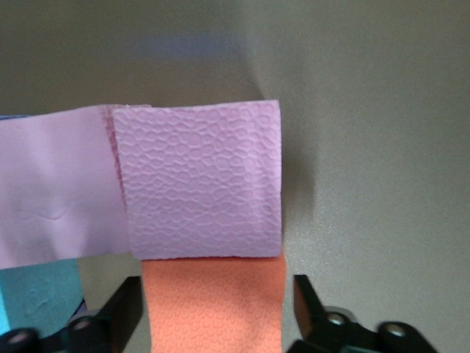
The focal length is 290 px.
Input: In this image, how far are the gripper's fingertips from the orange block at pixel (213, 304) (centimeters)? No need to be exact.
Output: ~4 centimeters
